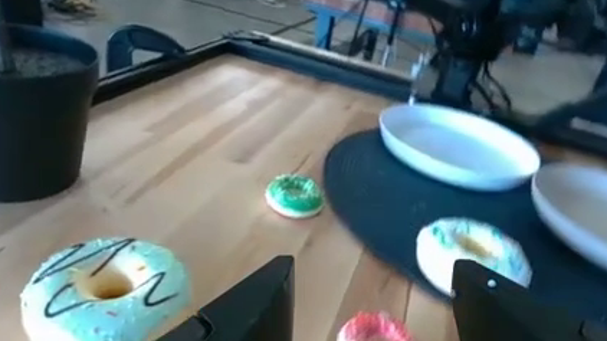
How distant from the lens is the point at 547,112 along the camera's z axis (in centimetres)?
69.6

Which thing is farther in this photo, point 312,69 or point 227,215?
point 312,69

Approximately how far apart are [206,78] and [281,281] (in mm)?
604

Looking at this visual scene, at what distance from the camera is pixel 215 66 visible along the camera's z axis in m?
0.71

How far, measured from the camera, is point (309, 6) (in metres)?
1.76

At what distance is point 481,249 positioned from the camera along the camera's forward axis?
1.097ft

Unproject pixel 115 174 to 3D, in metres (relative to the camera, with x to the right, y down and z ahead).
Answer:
(-0.157, 0.004, 0.405)

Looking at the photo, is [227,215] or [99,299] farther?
[227,215]

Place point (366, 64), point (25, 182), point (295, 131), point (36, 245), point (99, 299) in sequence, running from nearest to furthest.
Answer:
point (99, 299), point (36, 245), point (25, 182), point (295, 131), point (366, 64)

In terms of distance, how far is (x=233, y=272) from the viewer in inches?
12.55

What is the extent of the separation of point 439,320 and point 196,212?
202mm

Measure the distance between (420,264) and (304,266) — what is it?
87 millimetres

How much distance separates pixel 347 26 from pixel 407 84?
110.1cm

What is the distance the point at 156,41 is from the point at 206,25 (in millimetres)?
3018

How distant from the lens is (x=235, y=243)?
1.137 ft

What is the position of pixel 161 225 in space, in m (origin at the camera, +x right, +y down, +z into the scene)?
(-0.105, 0.041, 0.354)

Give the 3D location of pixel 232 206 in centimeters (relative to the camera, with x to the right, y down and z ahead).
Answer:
(-5.8, 3.0, 39.1)

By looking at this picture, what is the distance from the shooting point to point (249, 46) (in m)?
0.79

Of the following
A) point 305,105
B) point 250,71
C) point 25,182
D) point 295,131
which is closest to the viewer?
point 25,182

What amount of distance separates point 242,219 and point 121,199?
0.310 ft

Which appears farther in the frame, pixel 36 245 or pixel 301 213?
pixel 301 213

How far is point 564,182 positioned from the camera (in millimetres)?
497

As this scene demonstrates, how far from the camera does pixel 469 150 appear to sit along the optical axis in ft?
1.89
